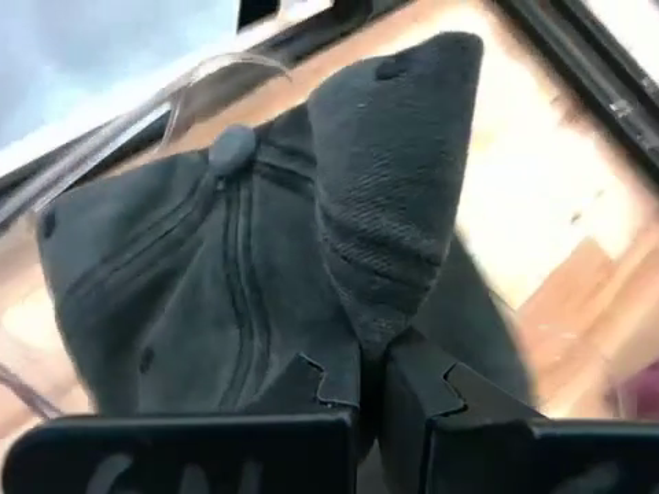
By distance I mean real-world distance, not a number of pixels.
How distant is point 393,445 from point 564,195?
322mm

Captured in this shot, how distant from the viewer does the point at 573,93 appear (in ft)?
1.218

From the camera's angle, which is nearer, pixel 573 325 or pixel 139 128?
pixel 139 128

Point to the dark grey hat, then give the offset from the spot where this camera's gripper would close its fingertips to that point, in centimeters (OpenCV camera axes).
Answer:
[374,319], offset (-0.1, -0.5, -1.5)

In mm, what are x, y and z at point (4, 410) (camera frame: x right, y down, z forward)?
(-163, 82, 221)

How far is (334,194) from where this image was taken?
0.308ft

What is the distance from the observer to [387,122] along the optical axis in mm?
93

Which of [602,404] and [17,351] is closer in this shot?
[17,351]

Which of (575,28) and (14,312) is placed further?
(575,28)

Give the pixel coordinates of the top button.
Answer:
(231, 142)

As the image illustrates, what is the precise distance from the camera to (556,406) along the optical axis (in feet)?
0.956

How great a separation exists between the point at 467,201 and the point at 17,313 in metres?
0.285

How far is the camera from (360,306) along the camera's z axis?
3.66 inches

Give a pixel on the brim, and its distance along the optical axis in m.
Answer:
[397, 153], 0.091 m

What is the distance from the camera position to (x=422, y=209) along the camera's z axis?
9.2cm

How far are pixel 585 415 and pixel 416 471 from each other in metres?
0.291

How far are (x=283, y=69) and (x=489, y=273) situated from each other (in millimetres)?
201

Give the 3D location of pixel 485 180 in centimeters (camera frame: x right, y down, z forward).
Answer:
(11.5, -4.9, 32.6)

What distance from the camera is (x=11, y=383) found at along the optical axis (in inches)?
8.87

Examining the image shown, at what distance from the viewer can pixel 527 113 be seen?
354mm
